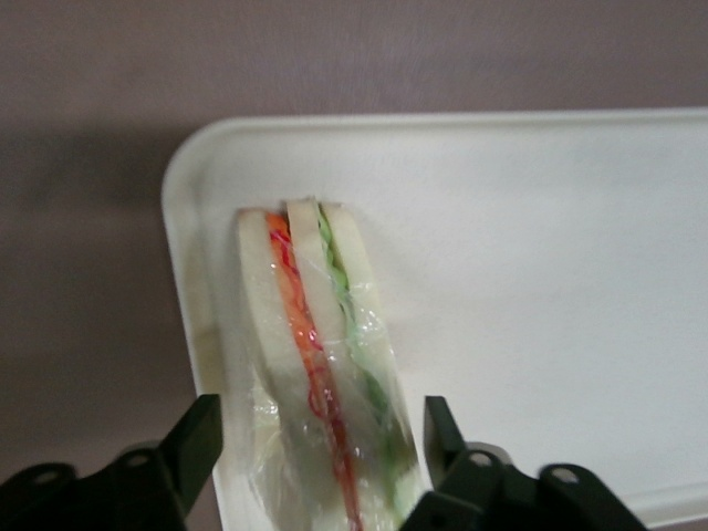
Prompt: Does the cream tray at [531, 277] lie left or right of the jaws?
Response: Aligning the TCP with the cream tray at [531, 277] requires a shift to the right.

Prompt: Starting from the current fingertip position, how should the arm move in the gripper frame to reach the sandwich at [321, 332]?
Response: The fingertips will meet the sandwich at [321, 332] after a gripper-frame move of 1 millimetre to the left, 30 millimetres up and 0 millimetres back.

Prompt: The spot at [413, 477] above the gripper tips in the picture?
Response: No.

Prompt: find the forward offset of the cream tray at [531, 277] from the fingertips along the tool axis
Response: The remaining forward travel before the fingers are even with the cream tray at [531, 277] is 65 millimetres.

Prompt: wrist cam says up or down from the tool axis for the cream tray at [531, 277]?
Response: The gripper, to aim squarely at the cream tray at [531, 277], must move in the image up.

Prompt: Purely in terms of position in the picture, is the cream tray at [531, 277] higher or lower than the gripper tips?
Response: In the picture, the cream tray at [531, 277] appears higher than the gripper tips.

